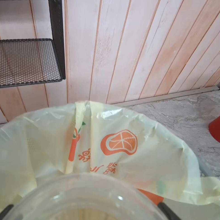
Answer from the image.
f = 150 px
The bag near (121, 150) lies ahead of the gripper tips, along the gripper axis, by 4.6 inches.
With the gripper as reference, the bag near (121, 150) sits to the right.
